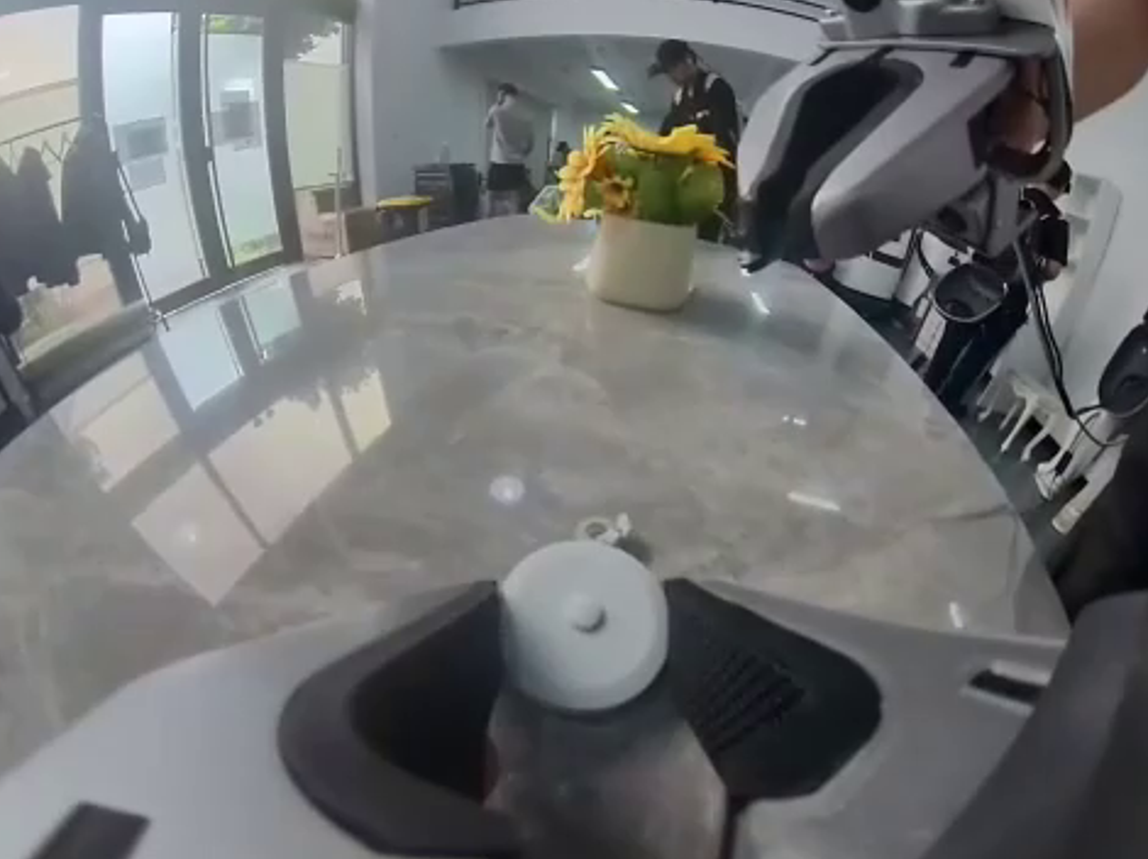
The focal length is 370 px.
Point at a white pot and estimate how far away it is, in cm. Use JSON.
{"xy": [643, 264], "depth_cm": 31.8}
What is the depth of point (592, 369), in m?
0.233
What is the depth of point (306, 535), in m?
0.109
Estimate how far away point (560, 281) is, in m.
0.380
